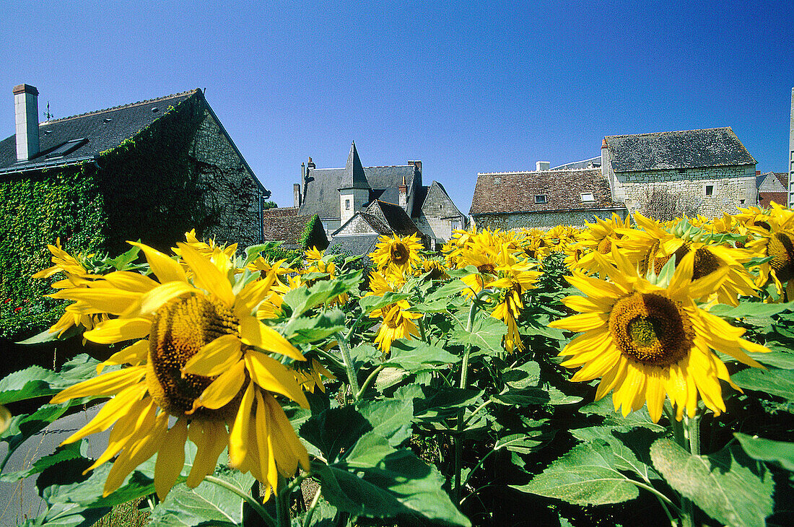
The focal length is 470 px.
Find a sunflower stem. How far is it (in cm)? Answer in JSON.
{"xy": [462, 385], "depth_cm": 133.4}
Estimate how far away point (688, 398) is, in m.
1.11
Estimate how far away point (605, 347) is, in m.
1.16
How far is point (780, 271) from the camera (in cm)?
125.1
